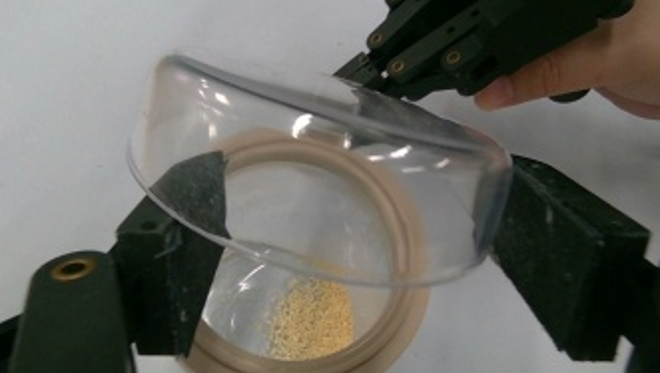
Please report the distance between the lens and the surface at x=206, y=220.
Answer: 3.2 inches
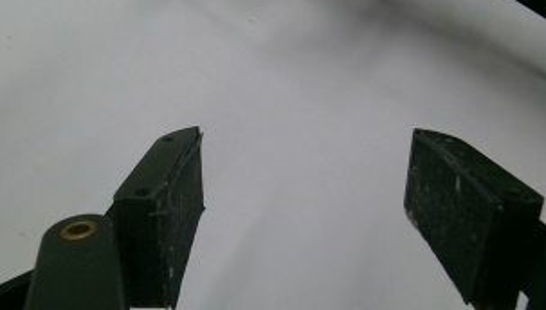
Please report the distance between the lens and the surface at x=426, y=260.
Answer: 8.8 inches
